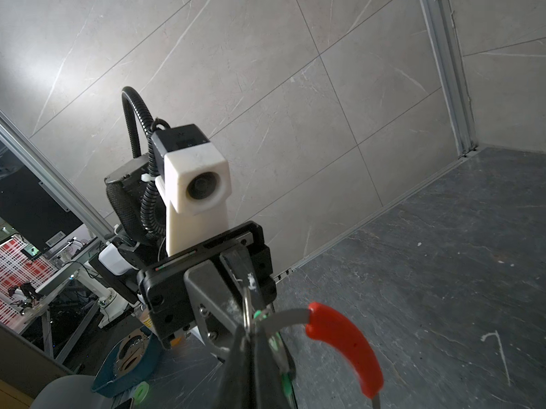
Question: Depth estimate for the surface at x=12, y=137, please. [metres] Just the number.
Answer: 0.495

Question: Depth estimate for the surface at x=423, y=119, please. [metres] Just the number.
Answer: 0.714

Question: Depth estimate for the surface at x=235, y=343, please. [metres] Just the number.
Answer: 0.079

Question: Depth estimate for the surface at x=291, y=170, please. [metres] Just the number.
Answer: 0.689

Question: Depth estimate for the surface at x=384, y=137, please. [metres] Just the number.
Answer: 0.709

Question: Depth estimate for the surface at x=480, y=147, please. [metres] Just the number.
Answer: 0.711

